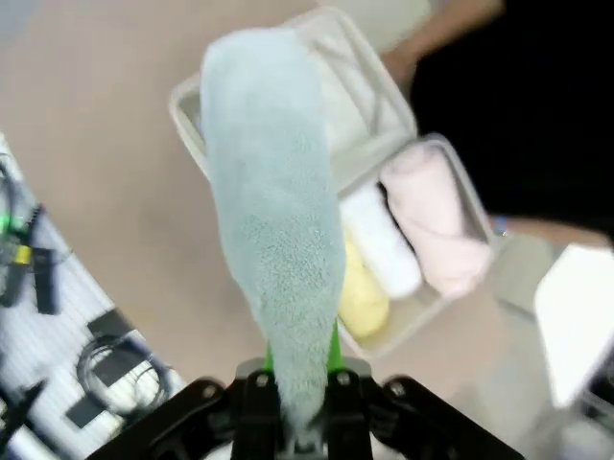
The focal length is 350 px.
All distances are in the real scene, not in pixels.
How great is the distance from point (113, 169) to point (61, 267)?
0.311 meters

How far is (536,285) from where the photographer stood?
1.877 meters

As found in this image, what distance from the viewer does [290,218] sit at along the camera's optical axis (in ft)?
0.450

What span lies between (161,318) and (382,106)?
50.3cm

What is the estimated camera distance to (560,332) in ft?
2.675

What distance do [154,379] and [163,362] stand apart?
0.052m

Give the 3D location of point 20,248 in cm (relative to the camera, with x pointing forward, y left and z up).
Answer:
(56.3, 61.4, -2.3)

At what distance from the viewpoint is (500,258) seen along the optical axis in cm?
176.5

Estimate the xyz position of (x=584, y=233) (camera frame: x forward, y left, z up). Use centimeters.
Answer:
(42.6, -43.7, 0.7)

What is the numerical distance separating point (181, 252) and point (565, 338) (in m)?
1.079

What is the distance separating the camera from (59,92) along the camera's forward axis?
44.6 centimetres

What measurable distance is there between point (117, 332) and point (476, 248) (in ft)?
2.335

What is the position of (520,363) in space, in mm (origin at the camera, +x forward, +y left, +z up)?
(2053, -1524, -902)

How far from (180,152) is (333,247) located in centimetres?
45.3

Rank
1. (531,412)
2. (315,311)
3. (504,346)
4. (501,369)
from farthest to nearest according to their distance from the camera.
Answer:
(531,412)
(501,369)
(504,346)
(315,311)

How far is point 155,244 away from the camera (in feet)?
1.730

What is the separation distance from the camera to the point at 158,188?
515 mm

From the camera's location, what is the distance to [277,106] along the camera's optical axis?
146 mm

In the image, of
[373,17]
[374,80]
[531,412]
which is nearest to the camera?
[374,80]

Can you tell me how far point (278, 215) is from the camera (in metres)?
0.138

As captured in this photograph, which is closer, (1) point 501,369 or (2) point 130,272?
(2) point 130,272

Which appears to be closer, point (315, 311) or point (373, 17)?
point (315, 311)
